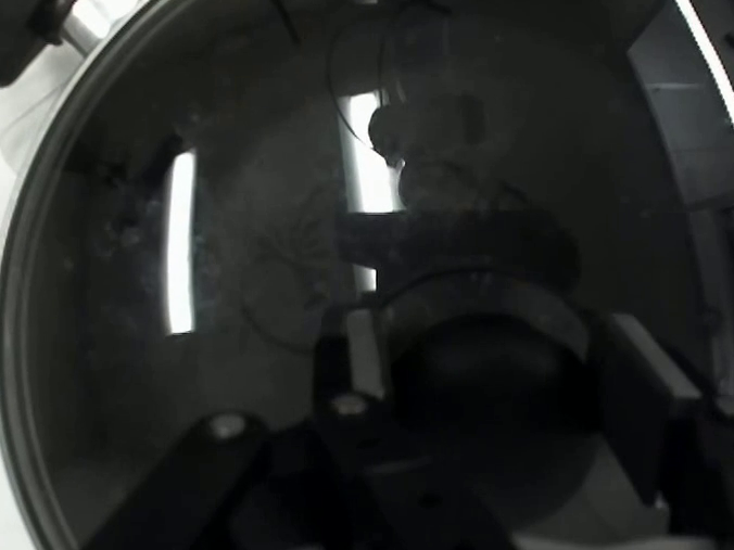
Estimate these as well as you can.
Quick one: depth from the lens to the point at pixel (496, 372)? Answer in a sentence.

The camera depth at the point at pixel (496, 372) is 0.158 metres.

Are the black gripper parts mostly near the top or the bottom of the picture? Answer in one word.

Bottom

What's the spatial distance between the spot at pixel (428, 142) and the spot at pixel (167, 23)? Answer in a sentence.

From the spot at pixel (428, 142) to the spot at pixel (167, 23) it is 0.075 metres.

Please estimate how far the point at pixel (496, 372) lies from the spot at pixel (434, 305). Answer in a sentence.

The segment joining the point at pixel (496, 372) and the spot at pixel (434, 305) has a length of 0.022 metres.

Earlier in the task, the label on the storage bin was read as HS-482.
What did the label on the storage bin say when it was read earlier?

The storage bin's label said HS-482.

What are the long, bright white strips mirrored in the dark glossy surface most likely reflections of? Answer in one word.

Lights

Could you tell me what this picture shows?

It shows a close view of a dark, glossy round surface with a metallic-looking rim, reflecting bright strips of light and dark shapes, with black gripper parts at the bottom.

